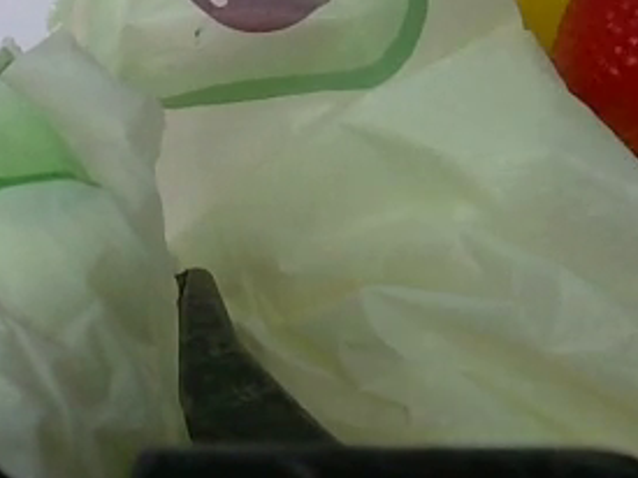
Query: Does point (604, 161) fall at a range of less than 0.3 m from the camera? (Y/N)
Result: Y
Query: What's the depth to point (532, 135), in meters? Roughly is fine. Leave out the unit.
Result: 0.13
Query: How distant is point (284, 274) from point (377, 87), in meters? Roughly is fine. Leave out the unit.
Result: 0.03
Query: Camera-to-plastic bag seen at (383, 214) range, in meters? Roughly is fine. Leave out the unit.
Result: 0.13
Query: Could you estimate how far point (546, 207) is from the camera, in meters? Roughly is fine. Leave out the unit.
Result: 0.13
